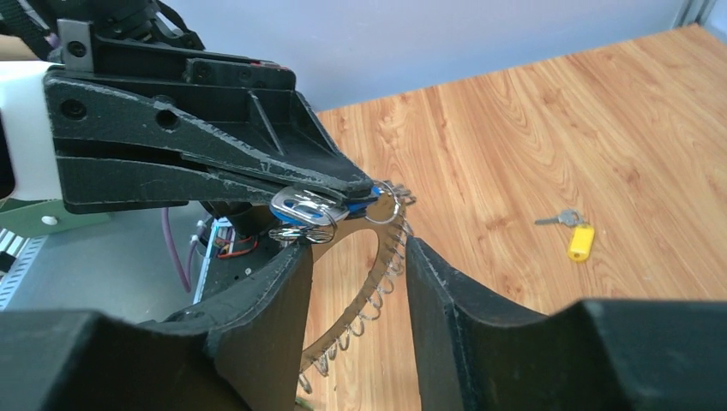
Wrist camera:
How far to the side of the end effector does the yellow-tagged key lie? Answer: right 10.5 inches
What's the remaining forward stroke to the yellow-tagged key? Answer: 6.5 inches
